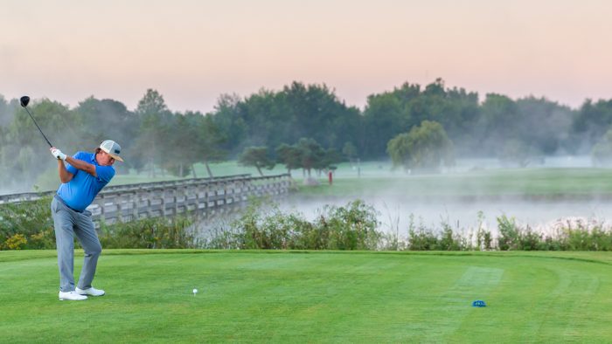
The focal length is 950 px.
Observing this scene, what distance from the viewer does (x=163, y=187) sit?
49.4 m

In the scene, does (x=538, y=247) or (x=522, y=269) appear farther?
(x=538, y=247)

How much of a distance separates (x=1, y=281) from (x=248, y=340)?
5.42m

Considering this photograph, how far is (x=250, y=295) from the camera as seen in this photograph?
11.9m

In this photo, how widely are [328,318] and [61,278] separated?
3.58 meters

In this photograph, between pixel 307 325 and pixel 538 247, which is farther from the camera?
pixel 538 247

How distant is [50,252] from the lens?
17.6m

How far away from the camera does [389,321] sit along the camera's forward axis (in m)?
10.1

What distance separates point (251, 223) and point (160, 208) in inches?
948

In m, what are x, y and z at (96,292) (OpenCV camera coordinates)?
(-2.62, 1.51, 11.94)

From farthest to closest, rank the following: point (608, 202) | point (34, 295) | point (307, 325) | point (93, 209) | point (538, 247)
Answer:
point (608, 202) → point (93, 209) → point (538, 247) → point (34, 295) → point (307, 325)

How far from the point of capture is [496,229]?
35.4 metres

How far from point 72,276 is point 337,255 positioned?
6517mm

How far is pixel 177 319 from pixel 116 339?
1.16 metres

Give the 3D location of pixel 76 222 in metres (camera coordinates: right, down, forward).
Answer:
(-2.92, 0.64, 12.14)

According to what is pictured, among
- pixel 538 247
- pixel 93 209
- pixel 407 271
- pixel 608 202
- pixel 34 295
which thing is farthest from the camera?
pixel 608 202

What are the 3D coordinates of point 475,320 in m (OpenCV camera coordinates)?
(1.79, 1.58, 10.12)

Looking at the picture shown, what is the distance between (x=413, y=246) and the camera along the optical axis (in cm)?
2230

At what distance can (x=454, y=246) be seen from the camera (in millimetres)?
21938

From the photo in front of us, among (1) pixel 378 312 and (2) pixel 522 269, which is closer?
(1) pixel 378 312

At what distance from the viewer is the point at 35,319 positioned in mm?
10242

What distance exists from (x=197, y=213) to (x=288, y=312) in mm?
41761

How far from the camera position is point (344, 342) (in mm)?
9109
